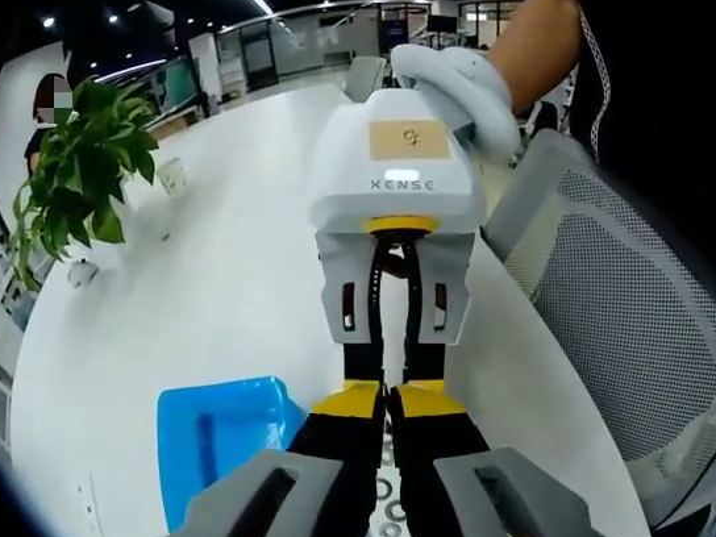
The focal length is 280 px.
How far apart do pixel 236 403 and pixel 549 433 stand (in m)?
0.255

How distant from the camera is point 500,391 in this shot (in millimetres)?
194

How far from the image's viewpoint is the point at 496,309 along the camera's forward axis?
0.813 ft

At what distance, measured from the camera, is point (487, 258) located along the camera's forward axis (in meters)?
0.293

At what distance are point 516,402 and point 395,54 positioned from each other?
0.249 metres

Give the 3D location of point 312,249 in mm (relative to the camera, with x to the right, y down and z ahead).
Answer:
(-57, -24, 344)

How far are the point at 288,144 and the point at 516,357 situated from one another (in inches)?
25.40

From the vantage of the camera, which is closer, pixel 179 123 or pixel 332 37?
pixel 179 123

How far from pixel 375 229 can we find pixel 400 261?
80mm

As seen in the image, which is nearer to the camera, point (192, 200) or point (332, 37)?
point (192, 200)

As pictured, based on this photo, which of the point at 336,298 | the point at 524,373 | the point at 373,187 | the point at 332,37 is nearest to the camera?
the point at 373,187

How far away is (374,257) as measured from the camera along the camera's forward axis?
5.86 inches

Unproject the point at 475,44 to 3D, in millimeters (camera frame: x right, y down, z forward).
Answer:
(2076, -4207, 3572)

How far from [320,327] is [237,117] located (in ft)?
3.723

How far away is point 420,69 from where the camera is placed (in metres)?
0.081

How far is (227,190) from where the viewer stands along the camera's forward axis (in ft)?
1.649

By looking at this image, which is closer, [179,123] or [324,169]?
[324,169]

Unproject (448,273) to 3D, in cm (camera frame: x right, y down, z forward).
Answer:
(4.8, 0.3, 14.3)

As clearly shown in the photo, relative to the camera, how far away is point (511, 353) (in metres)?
0.215

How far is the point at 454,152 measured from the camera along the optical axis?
7.9 cm

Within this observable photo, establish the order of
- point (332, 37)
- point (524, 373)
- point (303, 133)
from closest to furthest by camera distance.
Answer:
point (524, 373) < point (303, 133) < point (332, 37)

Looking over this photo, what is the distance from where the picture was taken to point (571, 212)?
0.751 feet

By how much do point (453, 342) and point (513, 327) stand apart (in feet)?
0.428
